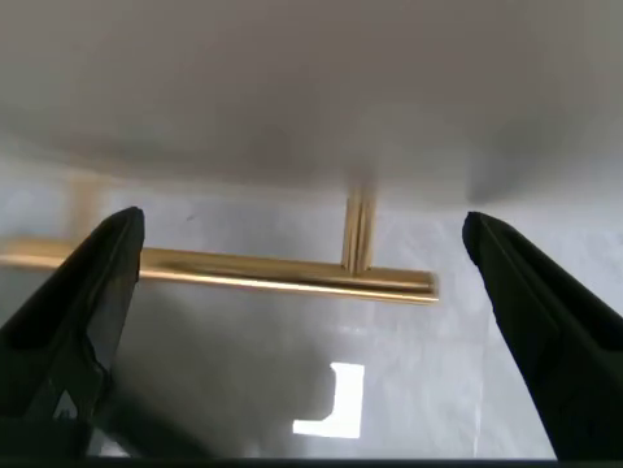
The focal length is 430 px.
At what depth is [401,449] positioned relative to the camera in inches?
8.11

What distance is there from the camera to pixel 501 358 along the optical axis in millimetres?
197

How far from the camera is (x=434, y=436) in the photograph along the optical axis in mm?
202

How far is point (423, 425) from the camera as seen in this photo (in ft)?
0.675

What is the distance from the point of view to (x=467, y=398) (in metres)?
0.199
